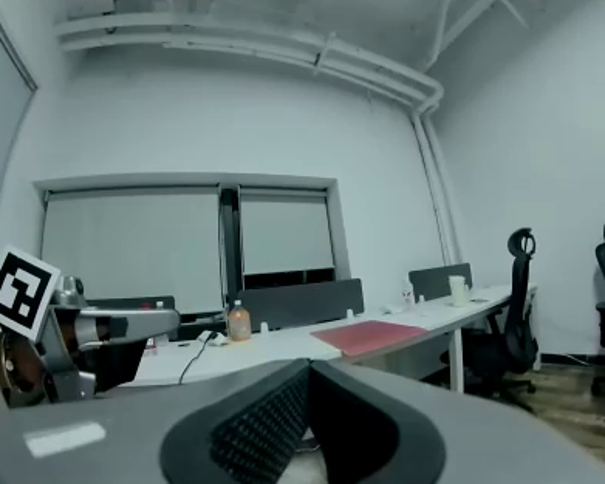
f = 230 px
**Question:** ok so pixel <492, 255> and pixel <322, 314>, which one is further away from the camera in this shot
**Answer:** For pixel <492, 255> versus pixel <322, 314>, the deeper object is pixel <492, 255>.

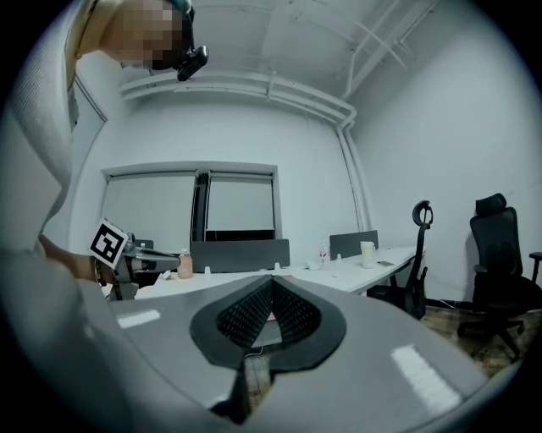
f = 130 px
**Question:** ok so pixel <163, 232> and pixel <329, 203>, which one is further away from the camera in this shot
**Answer:** For pixel <163, 232> versus pixel <329, 203>, the deeper object is pixel <329, 203>.

